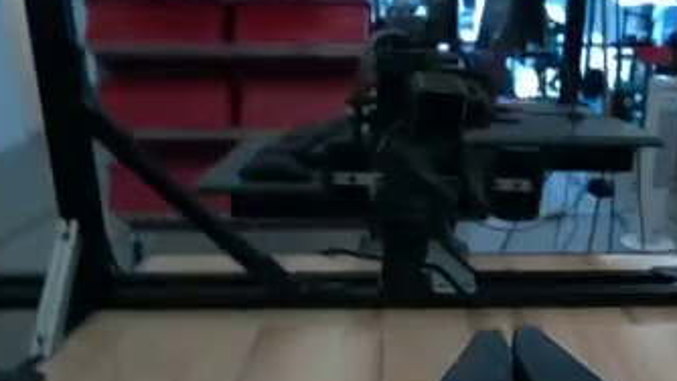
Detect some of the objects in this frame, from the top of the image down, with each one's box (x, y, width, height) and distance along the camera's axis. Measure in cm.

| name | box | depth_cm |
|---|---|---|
| red storage bin | [235, 0, 134, 45] | 244.7 |
| red storage bin | [99, 75, 134, 55] | 248.3 |
| red storage bin | [241, 77, 114, 53] | 258.3 |

